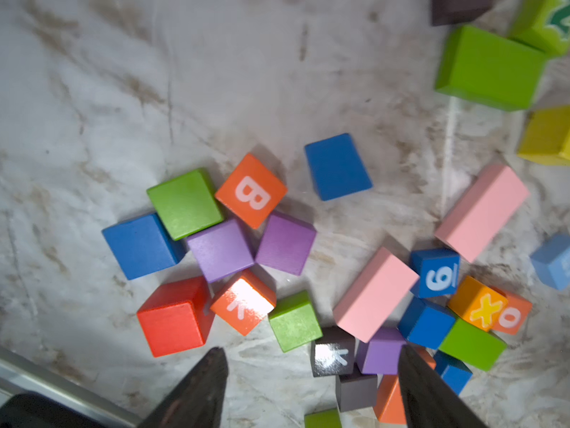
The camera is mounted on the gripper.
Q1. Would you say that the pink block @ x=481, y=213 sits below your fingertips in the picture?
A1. No.

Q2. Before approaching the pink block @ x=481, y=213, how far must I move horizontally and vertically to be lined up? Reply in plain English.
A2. 0.114 metres to the right and 0.021 metres up to line up with the pink block @ x=481, y=213.

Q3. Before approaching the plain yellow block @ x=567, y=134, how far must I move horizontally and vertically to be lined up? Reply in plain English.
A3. 0.150 metres to the right and 0.068 metres up to line up with the plain yellow block @ x=567, y=134.

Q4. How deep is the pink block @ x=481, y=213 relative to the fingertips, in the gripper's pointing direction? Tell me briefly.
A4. Looks like 0.085 metres.

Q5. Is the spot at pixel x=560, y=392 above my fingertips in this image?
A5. No.

